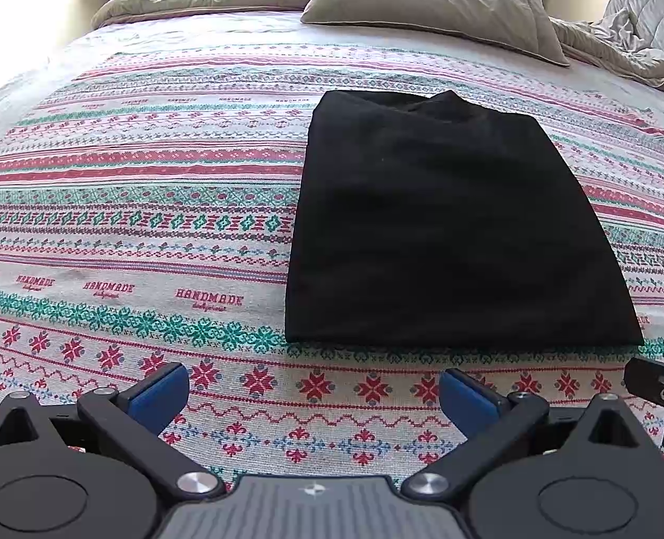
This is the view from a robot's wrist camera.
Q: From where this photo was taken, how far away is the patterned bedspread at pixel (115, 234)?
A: 23.0 cm
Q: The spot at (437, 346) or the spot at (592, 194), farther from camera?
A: the spot at (592, 194)
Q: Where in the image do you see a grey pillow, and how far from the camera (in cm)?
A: (435, 9), 63.6 cm
